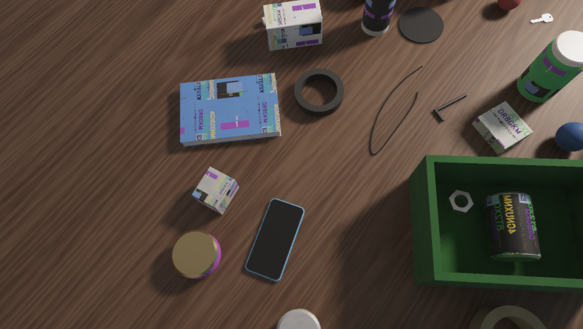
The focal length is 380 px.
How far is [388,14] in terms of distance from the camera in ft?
2.66

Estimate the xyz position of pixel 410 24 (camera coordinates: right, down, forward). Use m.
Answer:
(0.271, -0.319, 0.869)

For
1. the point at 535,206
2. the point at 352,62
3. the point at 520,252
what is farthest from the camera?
the point at 352,62

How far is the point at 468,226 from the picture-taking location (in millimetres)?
706

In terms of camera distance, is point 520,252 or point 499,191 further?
point 499,191

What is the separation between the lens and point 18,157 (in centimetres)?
80.5

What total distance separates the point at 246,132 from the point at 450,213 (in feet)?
1.39

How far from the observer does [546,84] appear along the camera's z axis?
2.394 feet

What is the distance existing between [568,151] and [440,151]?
0.771 feet

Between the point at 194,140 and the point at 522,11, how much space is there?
790mm

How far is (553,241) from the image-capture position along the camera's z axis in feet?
2.26

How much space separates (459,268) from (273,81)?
20.14 inches

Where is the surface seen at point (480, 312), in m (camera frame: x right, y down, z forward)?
(0.319, 0.249, 0.642)

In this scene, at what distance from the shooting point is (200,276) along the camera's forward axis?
0.68 meters

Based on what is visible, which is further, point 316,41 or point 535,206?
point 316,41

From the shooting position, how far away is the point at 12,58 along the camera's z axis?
2.937 ft

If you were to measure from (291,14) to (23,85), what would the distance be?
2.058 feet

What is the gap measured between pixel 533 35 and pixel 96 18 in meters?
1.01

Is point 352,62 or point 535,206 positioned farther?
point 352,62

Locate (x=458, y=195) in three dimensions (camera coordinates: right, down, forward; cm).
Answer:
(31.1, 5.7, 71.1)

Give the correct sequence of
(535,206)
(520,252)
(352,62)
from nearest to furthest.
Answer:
(520,252) → (535,206) → (352,62)

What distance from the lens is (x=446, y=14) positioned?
879mm

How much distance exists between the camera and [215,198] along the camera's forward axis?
0.70m
